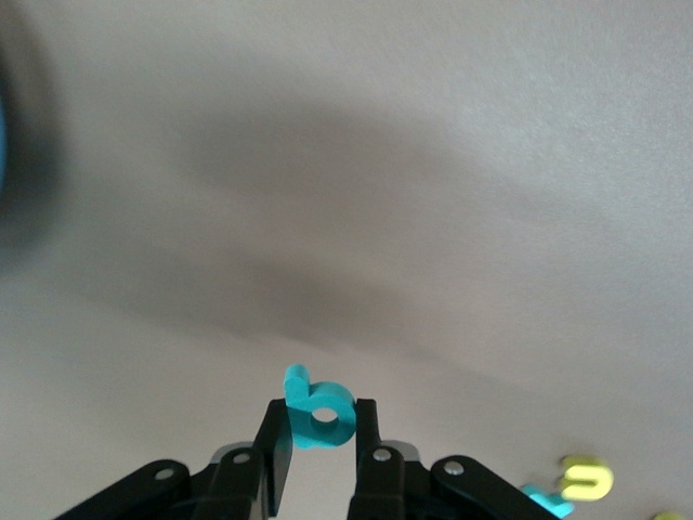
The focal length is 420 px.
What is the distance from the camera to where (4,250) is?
235 millimetres

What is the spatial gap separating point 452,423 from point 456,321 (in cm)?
6.4

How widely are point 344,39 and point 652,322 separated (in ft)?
0.649

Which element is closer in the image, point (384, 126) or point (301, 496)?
point (384, 126)

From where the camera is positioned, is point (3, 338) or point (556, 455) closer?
point (556, 455)

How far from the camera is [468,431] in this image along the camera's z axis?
23.8 cm

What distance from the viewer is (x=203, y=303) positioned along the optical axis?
0.231m

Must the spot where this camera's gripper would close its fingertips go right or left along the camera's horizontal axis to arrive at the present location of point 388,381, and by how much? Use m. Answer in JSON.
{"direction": "right", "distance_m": 0.032}

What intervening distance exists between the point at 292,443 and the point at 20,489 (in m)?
0.275

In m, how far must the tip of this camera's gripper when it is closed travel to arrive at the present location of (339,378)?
0.073

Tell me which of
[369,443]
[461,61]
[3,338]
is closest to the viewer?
[369,443]

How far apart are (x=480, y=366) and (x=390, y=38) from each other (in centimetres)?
16.6

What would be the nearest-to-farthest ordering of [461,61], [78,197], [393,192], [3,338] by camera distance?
[461,61] < [393,192] < [78,197] < [3,338]

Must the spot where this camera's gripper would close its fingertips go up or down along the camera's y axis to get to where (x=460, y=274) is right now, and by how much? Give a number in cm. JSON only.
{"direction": "up", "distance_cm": 5.7}

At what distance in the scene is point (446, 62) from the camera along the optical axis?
17.8 centimetres

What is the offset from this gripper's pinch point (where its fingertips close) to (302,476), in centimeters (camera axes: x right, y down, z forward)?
(-2.0, 7.1, 10.0)

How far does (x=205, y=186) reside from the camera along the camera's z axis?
0.209 meters

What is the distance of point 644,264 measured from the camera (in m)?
0.196

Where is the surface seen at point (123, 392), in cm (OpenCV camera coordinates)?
(-14.1, 8.0, 25.9)

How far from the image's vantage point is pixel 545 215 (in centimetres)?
19.4

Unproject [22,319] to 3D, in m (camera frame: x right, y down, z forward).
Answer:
(-0.197, 0.033, 0.250)

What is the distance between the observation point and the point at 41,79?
0.200m

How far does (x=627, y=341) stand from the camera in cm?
20.9

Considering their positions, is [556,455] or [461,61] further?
[556,455]

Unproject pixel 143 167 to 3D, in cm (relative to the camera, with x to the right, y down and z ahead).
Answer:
(-10.4, -4.9, 20.9)

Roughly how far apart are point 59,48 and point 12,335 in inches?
6.76

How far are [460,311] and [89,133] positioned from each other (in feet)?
0.677
